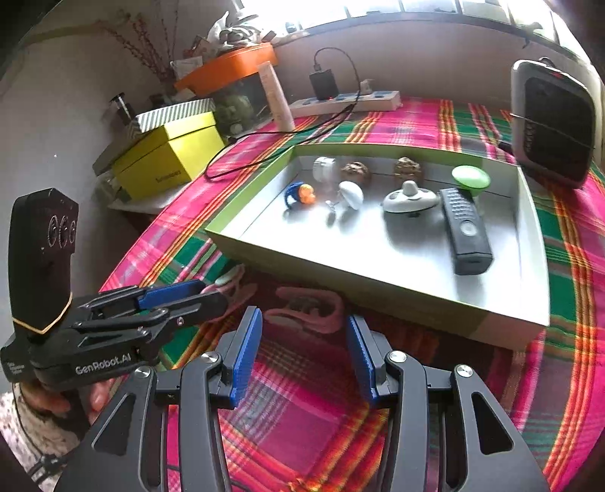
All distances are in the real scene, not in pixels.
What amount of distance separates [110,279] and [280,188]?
1.023ft

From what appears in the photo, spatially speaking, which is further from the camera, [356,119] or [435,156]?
[356,119]

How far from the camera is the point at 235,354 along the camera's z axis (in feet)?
0.26

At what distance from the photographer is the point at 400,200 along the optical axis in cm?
15.6

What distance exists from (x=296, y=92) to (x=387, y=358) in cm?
68.1

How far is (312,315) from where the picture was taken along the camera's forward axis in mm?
138

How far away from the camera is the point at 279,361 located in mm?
132

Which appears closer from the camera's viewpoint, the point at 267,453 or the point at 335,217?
the point at 267,453

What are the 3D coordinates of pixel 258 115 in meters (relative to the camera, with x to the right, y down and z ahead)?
(-0.111, -0.360, 0.524)

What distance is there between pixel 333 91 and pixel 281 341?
48.9 centimetres

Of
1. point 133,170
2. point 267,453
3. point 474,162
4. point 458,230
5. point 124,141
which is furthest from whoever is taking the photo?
point 133,170

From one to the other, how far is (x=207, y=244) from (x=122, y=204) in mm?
601

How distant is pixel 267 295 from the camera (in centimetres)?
16.8

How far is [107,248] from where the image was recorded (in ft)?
2.42

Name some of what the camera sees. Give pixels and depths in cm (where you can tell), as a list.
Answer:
- black remote (467, 231): 11.8 cm
- black heater (552, 121)
- pink strap (306, 307): 14.4 cm
- tray (378, 290): 11.1 cm

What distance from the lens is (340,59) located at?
42.2 centimetres

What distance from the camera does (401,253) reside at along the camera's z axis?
152 mm

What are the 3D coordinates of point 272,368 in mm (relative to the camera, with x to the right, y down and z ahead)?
(-17, 70, 130)
